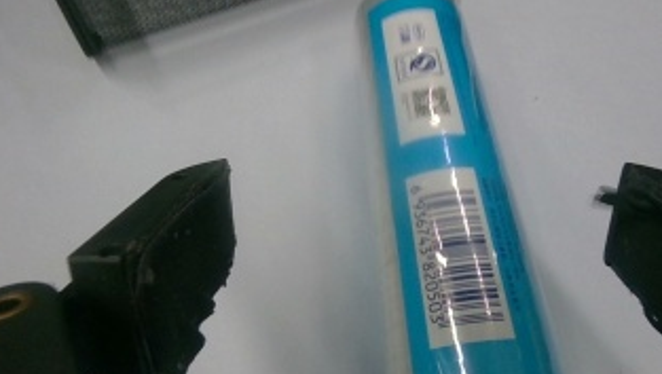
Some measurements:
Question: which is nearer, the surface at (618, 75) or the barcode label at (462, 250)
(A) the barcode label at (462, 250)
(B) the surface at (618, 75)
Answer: (A) the barcode label at (462, 250)

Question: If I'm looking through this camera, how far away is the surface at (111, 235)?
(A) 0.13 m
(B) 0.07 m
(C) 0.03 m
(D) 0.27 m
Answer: (B) 0.07 m

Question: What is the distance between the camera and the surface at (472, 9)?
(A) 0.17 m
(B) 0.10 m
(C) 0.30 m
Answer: (C) 0.30 m

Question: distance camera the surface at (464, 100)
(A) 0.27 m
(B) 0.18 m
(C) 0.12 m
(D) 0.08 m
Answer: (B) 0.18 m

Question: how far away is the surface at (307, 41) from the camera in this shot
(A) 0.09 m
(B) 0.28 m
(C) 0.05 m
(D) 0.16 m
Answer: (B) 0.28 m

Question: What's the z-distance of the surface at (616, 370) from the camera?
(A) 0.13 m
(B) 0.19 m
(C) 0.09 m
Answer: (B) 0.19 m

